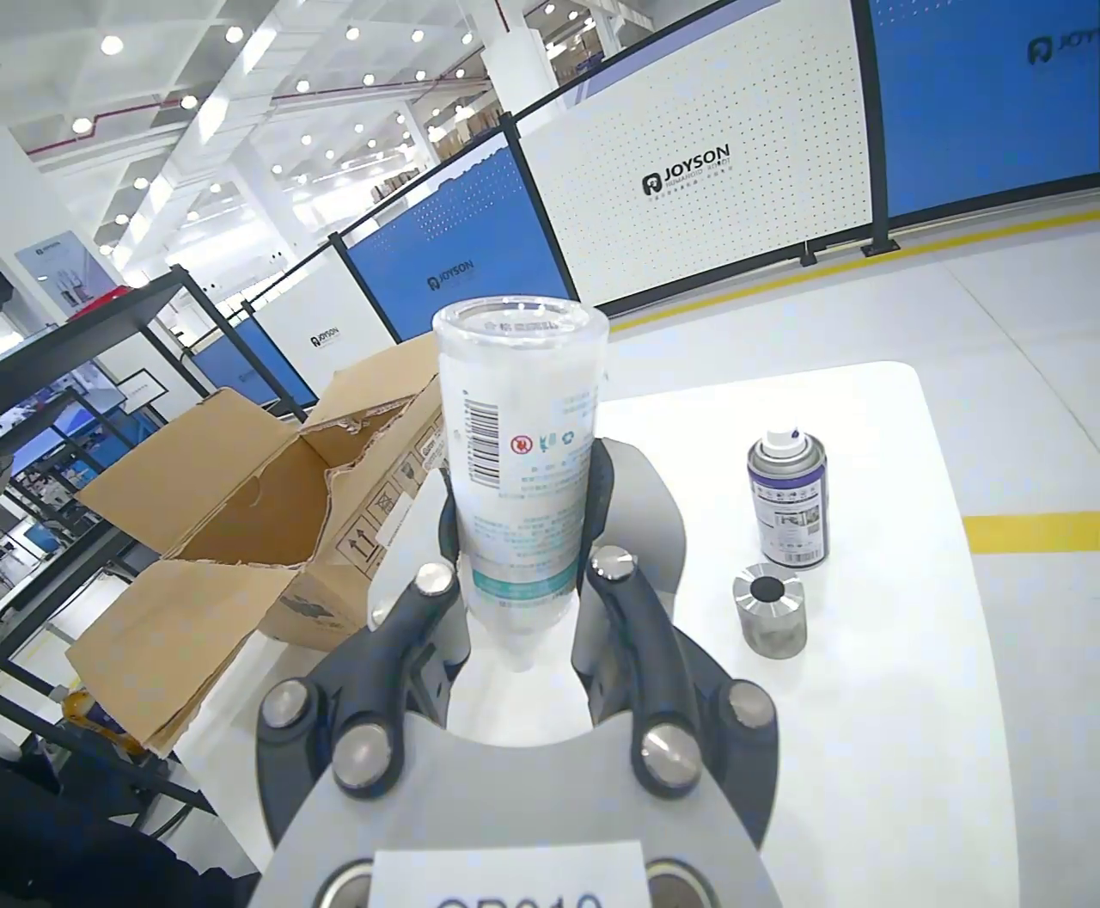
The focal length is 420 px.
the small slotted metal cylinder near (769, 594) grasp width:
37mm
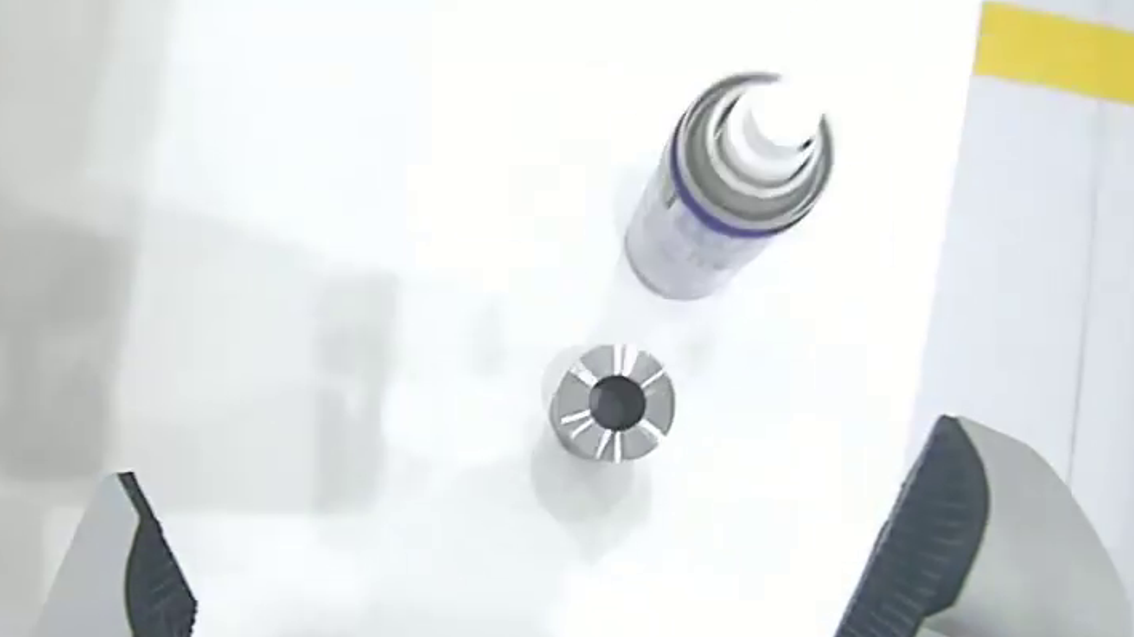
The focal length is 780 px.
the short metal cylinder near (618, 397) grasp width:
41mm
